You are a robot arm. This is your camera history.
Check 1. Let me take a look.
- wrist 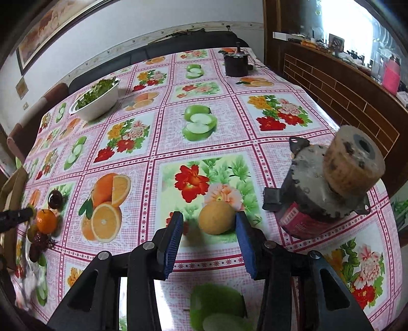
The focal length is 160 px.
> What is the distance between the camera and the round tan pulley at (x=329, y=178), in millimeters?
Looks like 60 mm.
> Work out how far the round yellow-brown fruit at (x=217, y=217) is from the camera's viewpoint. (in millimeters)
Estimated at 113 mm.
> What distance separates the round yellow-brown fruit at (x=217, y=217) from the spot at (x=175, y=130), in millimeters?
Around 145 mm, point to point.
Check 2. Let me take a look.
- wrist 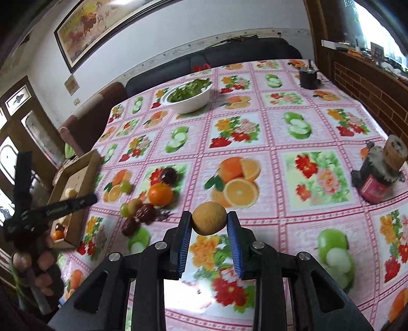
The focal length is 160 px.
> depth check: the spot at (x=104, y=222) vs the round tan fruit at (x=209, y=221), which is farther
The spot at (x=104, y=222) lies farther out.
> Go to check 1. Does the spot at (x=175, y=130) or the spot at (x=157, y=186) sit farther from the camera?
The spot at (x=175, y=130), it's more distant.
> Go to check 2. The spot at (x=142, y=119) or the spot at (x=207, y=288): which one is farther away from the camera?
the spot at (x=142, y=119)
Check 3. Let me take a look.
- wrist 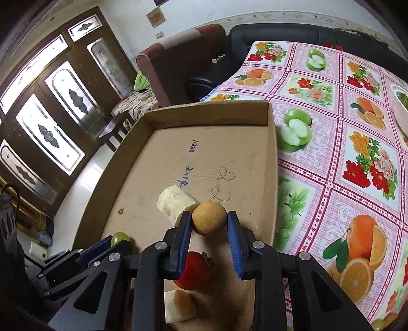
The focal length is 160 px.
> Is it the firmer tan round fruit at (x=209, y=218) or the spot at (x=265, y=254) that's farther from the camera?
The firmer tan round fruit at (x=209, y=218) lies farther out.
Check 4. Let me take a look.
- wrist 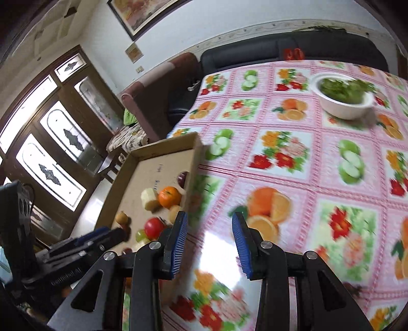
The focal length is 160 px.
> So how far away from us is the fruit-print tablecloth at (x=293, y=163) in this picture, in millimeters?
Roughly 213 mm.
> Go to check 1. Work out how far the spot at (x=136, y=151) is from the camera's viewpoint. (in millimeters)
Maybe 196 mm.
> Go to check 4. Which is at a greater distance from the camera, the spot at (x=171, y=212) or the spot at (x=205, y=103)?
The spot at (x=205, y=103), by depth.
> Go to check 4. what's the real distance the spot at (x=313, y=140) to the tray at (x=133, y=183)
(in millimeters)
About 387 mm.
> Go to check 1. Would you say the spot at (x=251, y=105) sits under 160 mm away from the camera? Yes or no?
no
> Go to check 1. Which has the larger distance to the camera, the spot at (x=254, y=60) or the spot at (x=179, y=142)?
Farther: the spot at (x=254, y=60)
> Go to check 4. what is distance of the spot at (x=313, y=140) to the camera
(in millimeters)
About 218 mm.
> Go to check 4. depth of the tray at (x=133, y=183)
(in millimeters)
Estimated at 346 mm.
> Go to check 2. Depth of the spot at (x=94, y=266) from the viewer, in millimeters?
Around 177 mm.
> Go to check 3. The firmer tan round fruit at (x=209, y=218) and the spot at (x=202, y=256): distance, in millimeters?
My estimate is 30 mm.
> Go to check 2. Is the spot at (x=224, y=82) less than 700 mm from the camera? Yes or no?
yes
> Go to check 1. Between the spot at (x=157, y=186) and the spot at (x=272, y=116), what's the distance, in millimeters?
I'd say 180 mm.
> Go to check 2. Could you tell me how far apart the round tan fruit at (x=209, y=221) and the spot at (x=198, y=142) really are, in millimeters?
216 mm
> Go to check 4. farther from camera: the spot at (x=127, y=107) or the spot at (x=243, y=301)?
My answer is the spot at (x=127, y=107).
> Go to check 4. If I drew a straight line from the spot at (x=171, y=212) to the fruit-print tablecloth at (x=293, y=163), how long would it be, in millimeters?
Straight line: 196 mm.
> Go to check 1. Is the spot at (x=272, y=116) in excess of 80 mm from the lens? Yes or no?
yes
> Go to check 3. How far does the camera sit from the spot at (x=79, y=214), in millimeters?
Estimated at 1576 mm.
